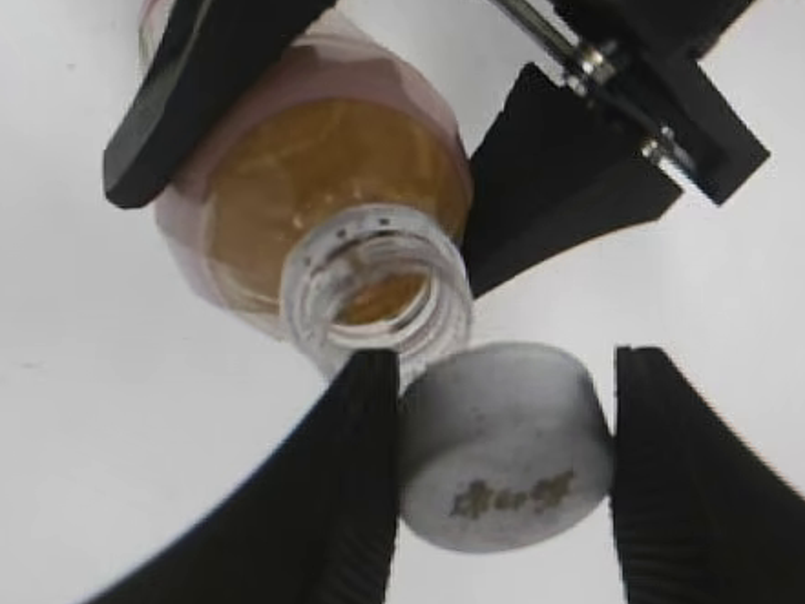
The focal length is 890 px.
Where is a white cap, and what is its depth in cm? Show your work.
Pixel: (506, 451)
Edge pixels: (403, 452), (612, 443)
Size in pixels = sqrt((612 - 403)^2 + (452 - 443)^2) = 209 px
Actual size: about 2.6 cm
Distance from the camera = focal length * actual size / size in pixels = 890 * 2.6 / 209 = 11.1 cm
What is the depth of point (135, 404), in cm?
34.2
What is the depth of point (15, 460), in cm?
33.2
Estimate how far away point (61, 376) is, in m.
0.328
